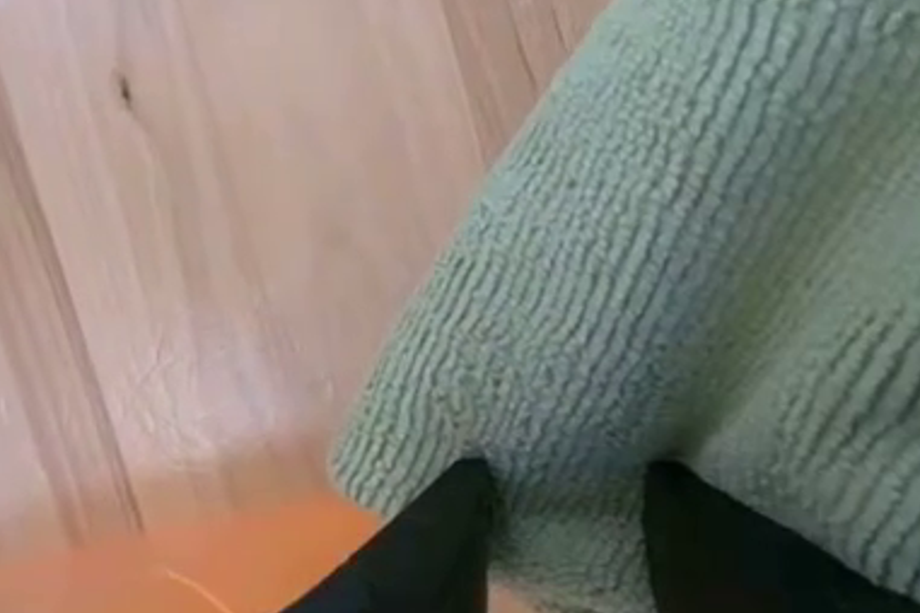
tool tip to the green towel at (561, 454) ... 1.1 centimeters
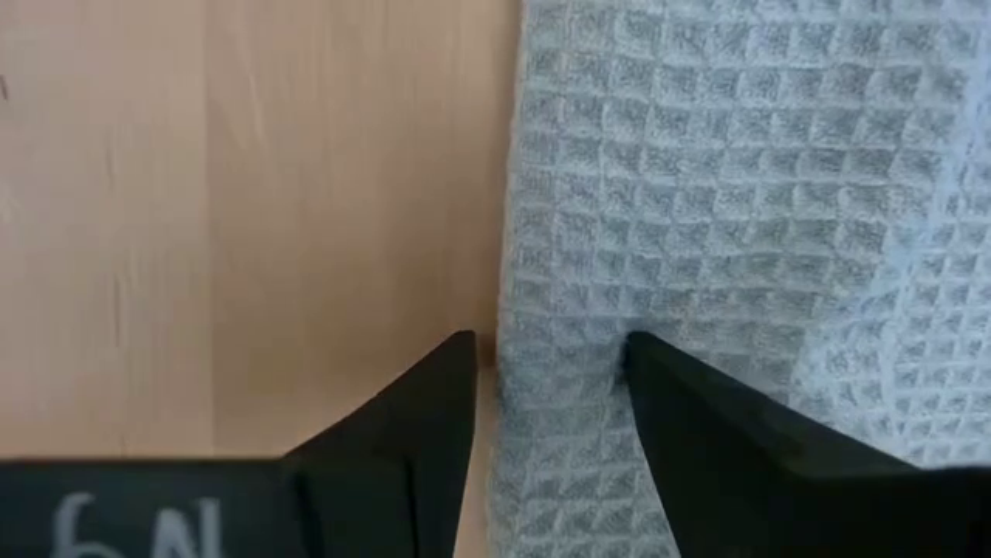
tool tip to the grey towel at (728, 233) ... 4.7 centimeters
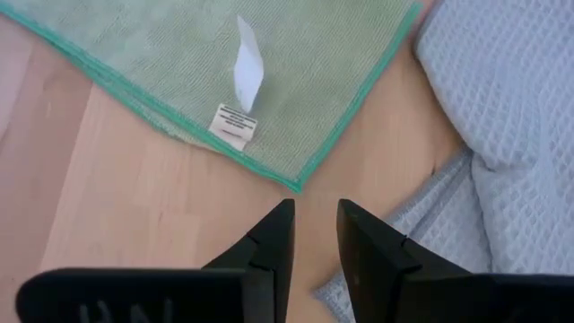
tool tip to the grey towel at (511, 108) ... 15.4 centimeters
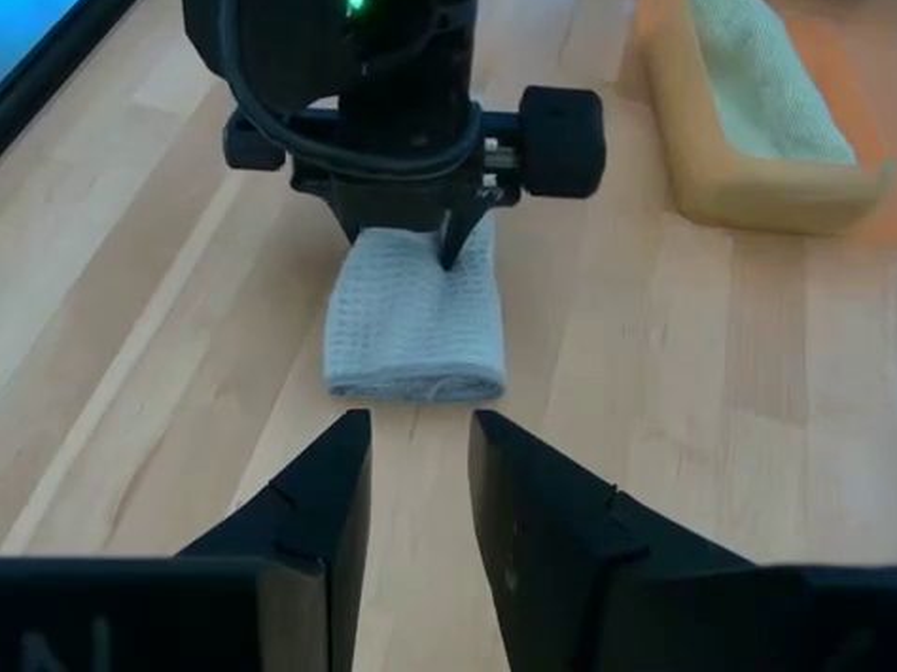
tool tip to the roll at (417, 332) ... 22.9 centimeters
